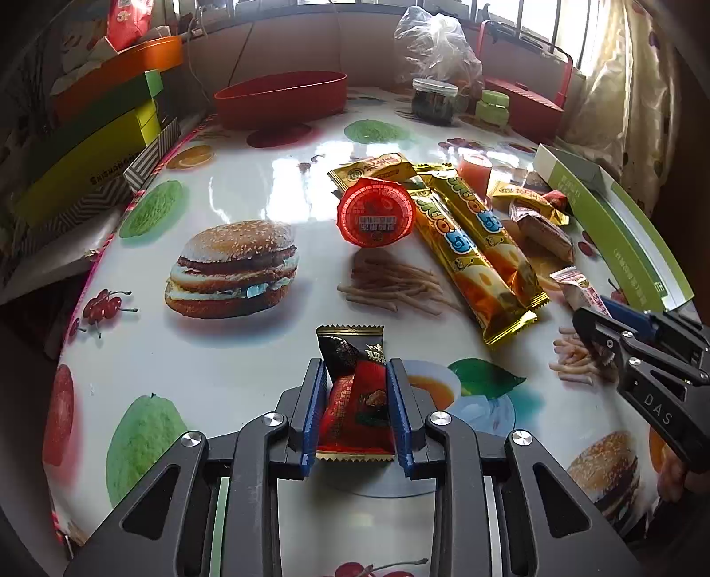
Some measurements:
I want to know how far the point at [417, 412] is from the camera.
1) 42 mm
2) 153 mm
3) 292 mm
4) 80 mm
4) 80 mm

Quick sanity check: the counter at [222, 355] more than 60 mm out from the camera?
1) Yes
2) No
1) Yes

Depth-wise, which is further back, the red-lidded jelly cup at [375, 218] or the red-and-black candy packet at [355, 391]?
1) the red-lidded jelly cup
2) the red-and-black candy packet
1) the red-lidded jelly cup

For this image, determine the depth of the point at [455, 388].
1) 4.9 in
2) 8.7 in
1) 4.9 in

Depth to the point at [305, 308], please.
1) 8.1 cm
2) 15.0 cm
2) 15.0 cm

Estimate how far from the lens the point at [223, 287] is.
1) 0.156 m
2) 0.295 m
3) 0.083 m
1) 0.156 m

